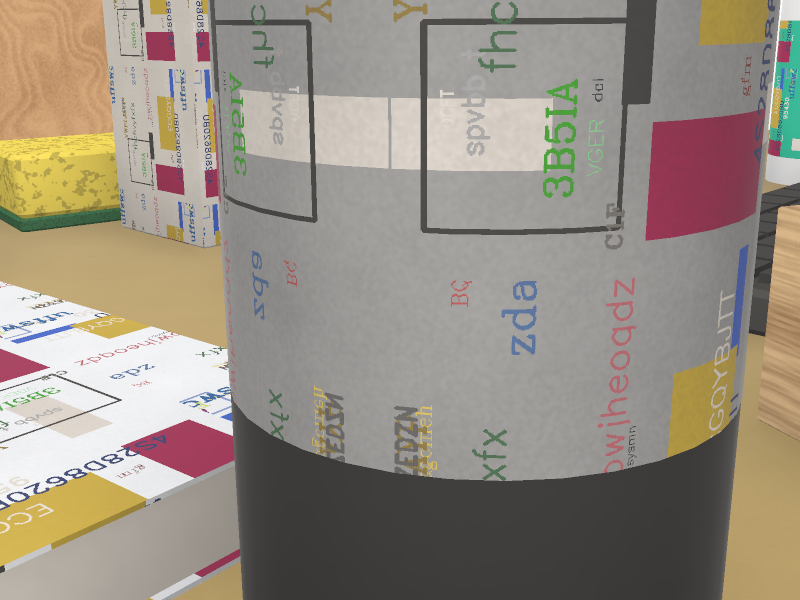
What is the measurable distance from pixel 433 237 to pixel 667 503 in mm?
46

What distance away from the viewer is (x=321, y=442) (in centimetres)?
12.1

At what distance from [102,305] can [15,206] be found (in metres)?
0.14

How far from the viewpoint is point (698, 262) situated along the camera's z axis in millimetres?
115

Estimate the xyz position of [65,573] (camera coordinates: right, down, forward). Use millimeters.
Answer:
(-50, 41, 147)

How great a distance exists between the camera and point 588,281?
0.11 meters

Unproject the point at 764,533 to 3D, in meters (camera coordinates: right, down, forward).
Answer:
(0.067, 0.043, 0.181)

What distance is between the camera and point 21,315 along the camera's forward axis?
25.0cm

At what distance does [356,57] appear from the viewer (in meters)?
0.10

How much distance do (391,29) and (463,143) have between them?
14mm

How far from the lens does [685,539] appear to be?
12.6 cm

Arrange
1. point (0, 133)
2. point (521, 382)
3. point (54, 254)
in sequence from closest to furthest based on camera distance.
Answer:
1. point (521, 382)
2. point (54, 254)
3. point (0, 133)

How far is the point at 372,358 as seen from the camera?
11.4 centimetres

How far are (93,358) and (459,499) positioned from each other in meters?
0.13

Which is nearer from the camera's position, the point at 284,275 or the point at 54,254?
the point at 284,275

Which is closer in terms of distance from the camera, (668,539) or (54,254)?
(668,539)

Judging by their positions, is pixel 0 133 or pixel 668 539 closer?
pixel 668 539

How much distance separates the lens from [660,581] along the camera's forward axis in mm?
125

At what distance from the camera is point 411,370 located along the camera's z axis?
0.11 meters

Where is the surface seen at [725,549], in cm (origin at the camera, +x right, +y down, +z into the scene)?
(4.7, 3.6, 14.2)

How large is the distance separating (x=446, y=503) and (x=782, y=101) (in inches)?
19.36

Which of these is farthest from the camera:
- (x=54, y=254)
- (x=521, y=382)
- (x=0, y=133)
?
(x=0, y=133)

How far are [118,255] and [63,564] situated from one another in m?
0.27
